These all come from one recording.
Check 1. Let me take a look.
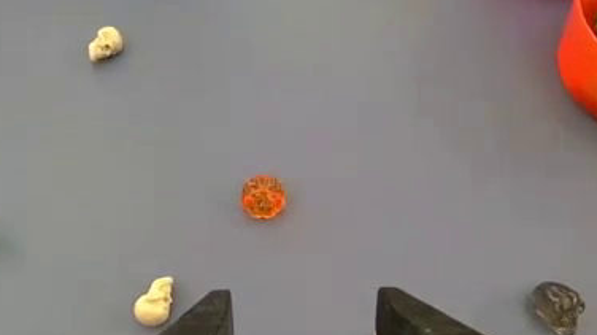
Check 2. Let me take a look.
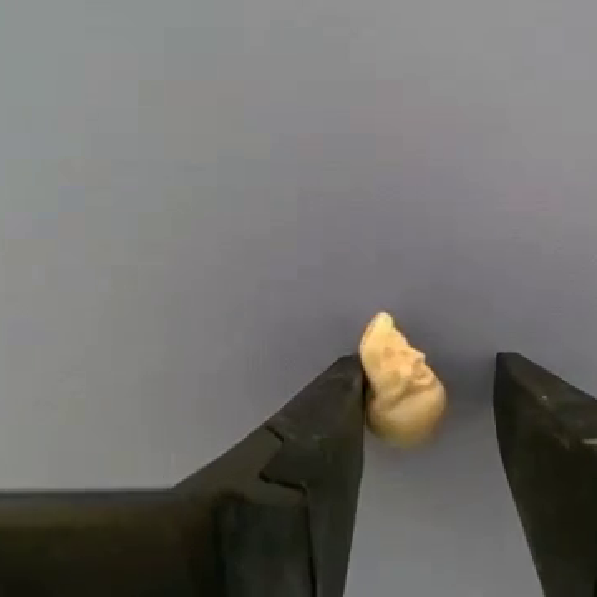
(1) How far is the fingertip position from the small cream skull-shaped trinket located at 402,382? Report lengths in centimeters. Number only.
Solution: 1.2
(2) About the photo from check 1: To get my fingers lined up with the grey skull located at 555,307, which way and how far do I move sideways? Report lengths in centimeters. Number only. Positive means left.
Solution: -12.4
